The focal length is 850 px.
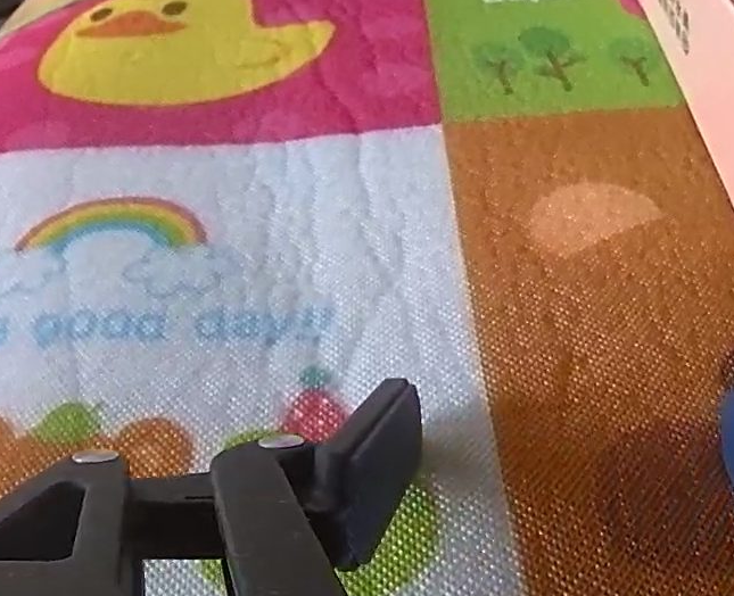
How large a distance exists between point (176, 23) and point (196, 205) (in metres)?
0.140

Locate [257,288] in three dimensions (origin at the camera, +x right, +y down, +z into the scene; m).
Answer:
(-0.027, -0.002, 0.213)

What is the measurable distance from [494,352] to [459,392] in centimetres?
1.4

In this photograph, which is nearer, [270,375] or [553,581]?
[553,581]

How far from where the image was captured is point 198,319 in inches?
8.08

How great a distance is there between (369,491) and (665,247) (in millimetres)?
120

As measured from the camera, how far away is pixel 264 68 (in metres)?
0.308

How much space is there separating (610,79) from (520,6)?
0.239ft

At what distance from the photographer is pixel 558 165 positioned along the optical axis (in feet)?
0.779

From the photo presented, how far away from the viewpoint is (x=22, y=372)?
19.5 centimetres

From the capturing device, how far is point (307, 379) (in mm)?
189

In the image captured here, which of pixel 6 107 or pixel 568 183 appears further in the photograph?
pixel 6 107

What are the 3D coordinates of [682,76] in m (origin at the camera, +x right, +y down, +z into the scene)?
(0.101, -0.072, 0.256)

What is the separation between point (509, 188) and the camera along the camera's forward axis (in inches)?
9.14

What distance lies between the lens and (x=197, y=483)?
10.6cm

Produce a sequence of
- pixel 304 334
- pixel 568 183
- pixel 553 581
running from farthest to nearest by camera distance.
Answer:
pixel 568 183
pixel 304 334
pixel 553 581

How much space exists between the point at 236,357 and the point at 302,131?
0.326ft

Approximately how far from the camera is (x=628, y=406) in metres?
0.169

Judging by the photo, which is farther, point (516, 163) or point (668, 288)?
point (516, 163)

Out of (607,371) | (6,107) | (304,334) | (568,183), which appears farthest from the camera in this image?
(6,107)

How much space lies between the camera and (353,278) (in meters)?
0.212

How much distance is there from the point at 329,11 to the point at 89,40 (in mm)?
105

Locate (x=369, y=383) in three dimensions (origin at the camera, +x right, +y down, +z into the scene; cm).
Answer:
(0.0, 1.9, 18.5)
